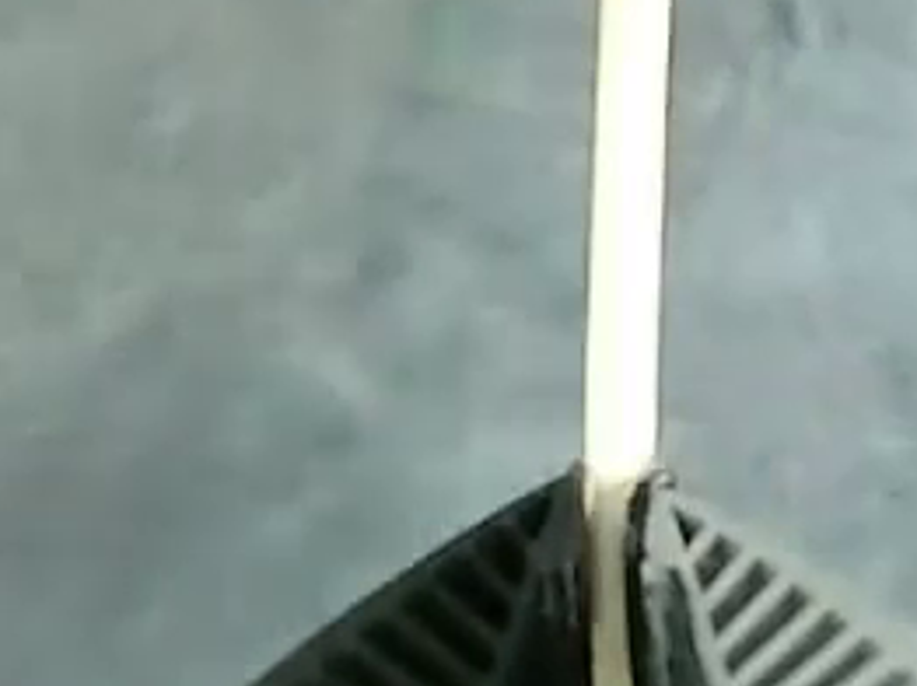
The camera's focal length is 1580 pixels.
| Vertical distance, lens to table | 17.7 cm. |
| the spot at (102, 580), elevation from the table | 0.0 cm. |
